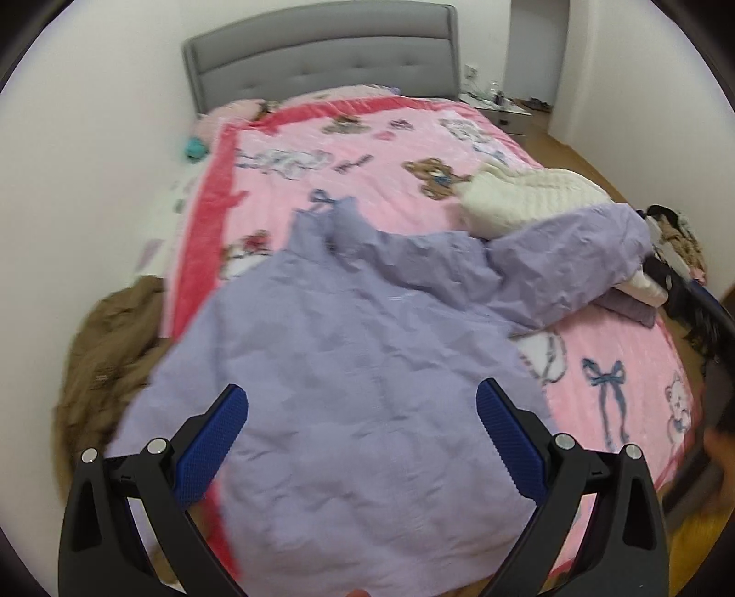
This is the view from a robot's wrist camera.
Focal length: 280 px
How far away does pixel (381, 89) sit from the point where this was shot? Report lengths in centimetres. About 114.0 centimetres.
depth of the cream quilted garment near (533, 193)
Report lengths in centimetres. About 47.8 centimetres.
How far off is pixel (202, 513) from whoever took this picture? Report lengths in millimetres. About 290 millimetres.
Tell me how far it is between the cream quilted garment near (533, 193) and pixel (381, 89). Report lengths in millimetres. About 1149 millimetres.
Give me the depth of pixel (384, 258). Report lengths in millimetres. About 476 millimetres.
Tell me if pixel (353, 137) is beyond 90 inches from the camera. No.
